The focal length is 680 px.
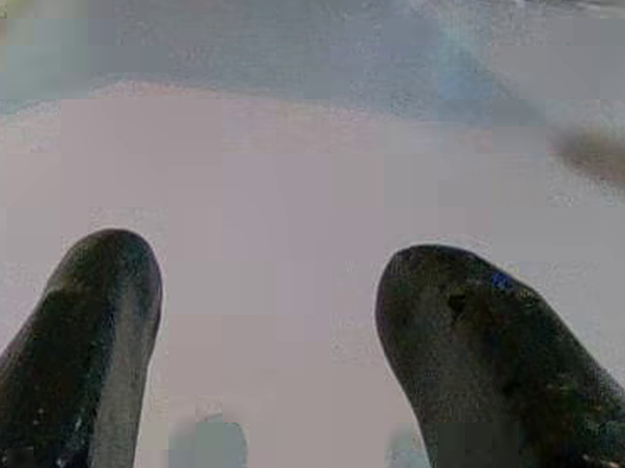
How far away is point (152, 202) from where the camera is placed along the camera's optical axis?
0.836 feet

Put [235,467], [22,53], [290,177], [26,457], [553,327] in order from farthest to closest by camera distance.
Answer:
[22,53], [290,177], [235,467], [553,327], [26,457]

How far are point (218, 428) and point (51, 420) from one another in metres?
0.11

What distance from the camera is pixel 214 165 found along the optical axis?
11.49 inches

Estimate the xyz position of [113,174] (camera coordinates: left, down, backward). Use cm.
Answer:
(8.1, -2.4, -27.0)

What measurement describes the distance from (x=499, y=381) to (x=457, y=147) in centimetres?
29.4

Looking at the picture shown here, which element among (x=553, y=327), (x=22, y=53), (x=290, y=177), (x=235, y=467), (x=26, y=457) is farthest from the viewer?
(x=22, y=53)

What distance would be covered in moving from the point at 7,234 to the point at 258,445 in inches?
4.61

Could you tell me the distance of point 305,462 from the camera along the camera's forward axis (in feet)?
0.52

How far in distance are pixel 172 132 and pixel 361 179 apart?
9.1cm

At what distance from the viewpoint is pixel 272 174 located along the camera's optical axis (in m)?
0.29

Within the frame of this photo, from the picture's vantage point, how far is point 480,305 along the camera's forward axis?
8.1 centimetres

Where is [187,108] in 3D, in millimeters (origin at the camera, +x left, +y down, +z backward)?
(64, -65, -345)

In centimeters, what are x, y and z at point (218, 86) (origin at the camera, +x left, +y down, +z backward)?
(5.3, -8.3, -38.0)

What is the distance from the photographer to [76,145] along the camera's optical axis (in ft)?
0.94

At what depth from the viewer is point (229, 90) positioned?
1.248ft

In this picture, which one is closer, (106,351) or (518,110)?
(106,351)

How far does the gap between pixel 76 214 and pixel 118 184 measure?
0.100 feet

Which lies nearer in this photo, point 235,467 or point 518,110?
point 235,467

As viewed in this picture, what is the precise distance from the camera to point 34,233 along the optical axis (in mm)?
222

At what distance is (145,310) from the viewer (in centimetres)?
9.4

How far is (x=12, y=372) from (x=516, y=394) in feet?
0.16
